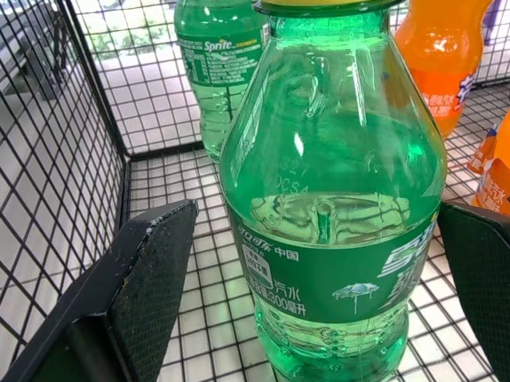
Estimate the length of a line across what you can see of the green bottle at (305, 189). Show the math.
True span ≈ 5.5 cm
Edges: (222, 185), (441, 196)
Span in pixels = √((441 - 222)² + (196 - 185)²) = 219 px
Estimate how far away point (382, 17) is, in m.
0.073
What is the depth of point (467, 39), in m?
0.219
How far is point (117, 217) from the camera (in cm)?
23.6
